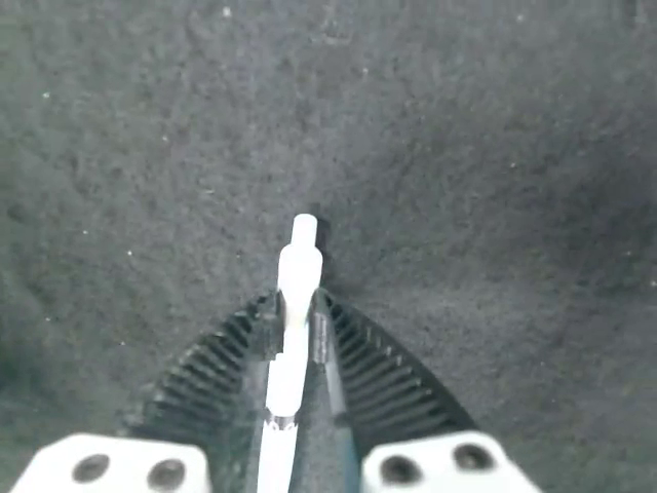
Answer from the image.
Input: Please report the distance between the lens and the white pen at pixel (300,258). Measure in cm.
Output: 12.0
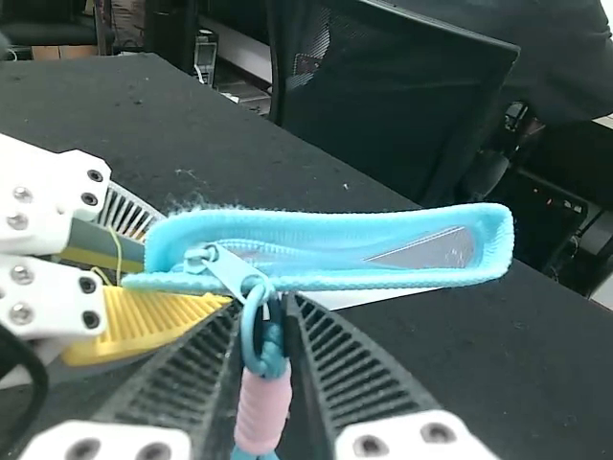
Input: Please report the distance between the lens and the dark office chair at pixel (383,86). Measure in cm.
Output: 71.1
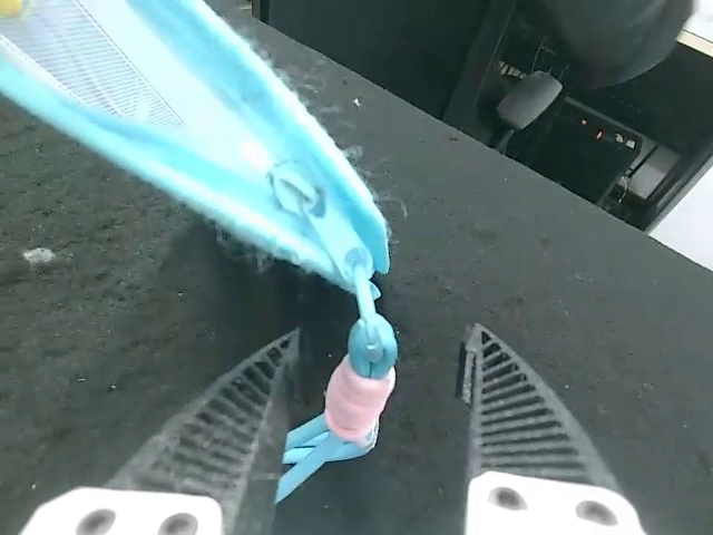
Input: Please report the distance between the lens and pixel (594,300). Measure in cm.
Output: 31.5
